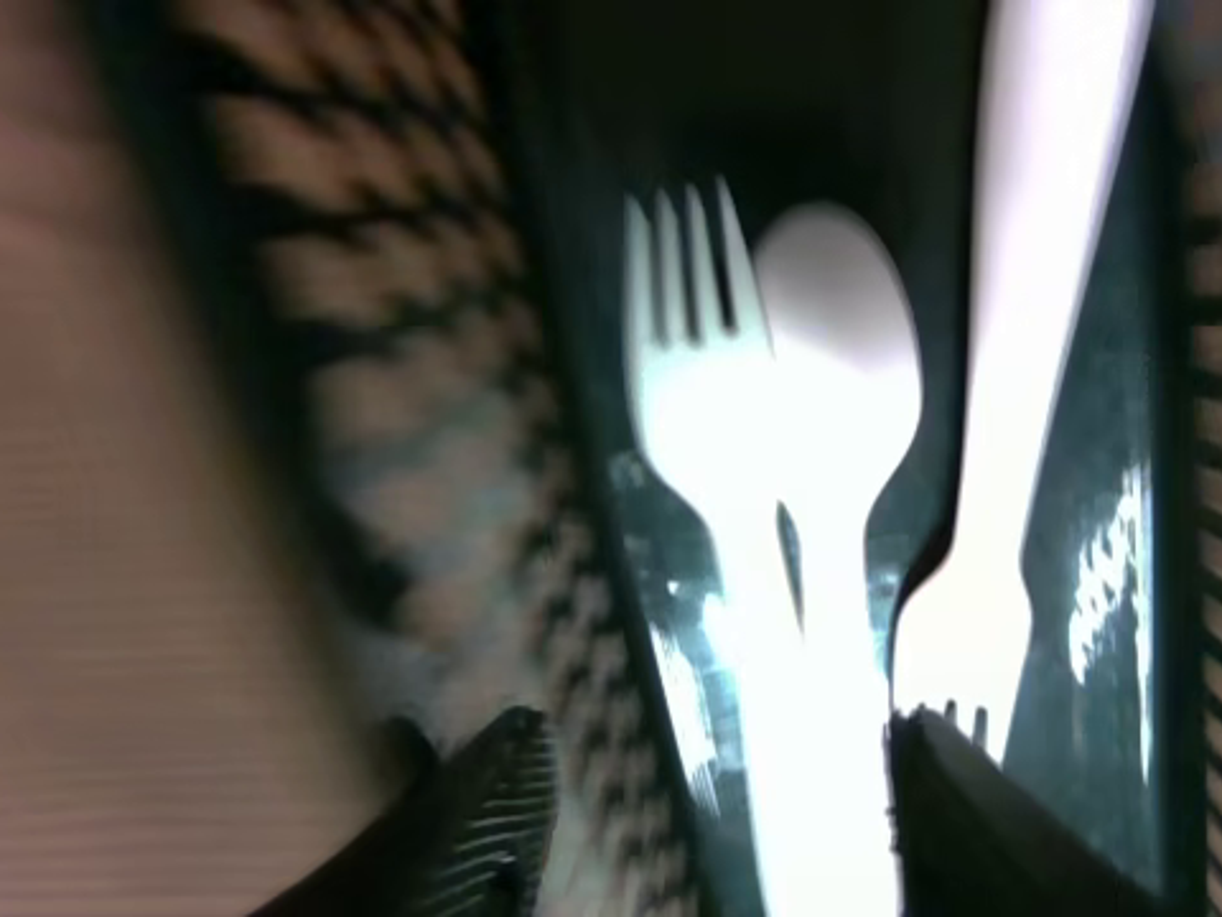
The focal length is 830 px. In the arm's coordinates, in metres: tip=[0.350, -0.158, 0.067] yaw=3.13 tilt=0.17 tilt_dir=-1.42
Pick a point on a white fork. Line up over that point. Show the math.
White fork: pixel (696, 373)
Where the gripper would land: (716, 526)
Offset right in the picture ≈ -0.004 m
Offset up in the picture ≈ 0.031 m
Picture right, in the arm's axes = (cos(yaw), sin(yaw)) = (cos(3.13), sin(3.13)) = (-1.000, 0.012)
Picture up, in the arm's axes = (-sin(yaw), cos(yaw)) = (-0.012, -1.000)
Move = offset right · picture right + offset up · picture up = -0.004 · (-1.000, 0.012) + 0.031 · (-0.012, -1.000) = (0.004, -0.031) m
Target = tip + move = (0.350, -0.158) + (0.004, -0.031) = (0.354, -0.189) m
Length of the move = √(0.004² + (-0.031)²) = 0.031 m
Lined up before moving (within 0.02 m)? 0.031 ≥ 0.02, so no
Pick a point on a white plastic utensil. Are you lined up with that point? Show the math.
White plastic utensil: pixel (1065, 42)
Where the gripper would land: (716, 526)
Offset right in the picture ≈ 0.055 m
Offset up in the picture ≈ 0.087 m
Picture right, in the arm's axes = (cos(yaw), sin(yaw)) = (cos(3.13), sin(3.13)) = (-1.000, 0.012)
Picture up, in the arm's axes = (-sin(yaw), cos(yaw)) = (-0.012, -1.000)
Move = offset right · picture right + offset up · picture up = 0.055 · (-1.000, 0.012) + 0.087 · (-0.012, -1.000) = (-0.056, -0.086) m
Target = tip + move = (0.350, -0.158) + (-0.056, -0.086) = (0.294, -0.244) m
Length of the move = √((-0.056)² + (-0.086)²) = 0.103 m
Lined up (within 0.02 m)? 0.103 ≥ 0.02, so no
